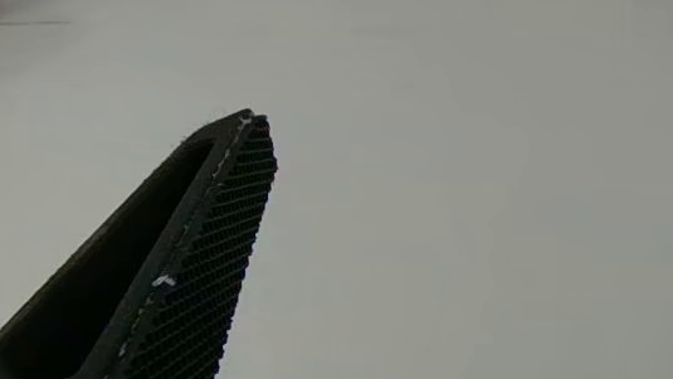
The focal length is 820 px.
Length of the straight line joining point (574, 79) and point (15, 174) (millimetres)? 248 millimetres
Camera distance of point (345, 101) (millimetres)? 389 millimetres
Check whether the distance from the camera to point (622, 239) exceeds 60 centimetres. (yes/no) no
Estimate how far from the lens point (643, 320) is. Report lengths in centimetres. 25.8 centimetres
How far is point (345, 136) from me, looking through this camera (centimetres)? 36.7 centimetres
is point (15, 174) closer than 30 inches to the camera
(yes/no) yes
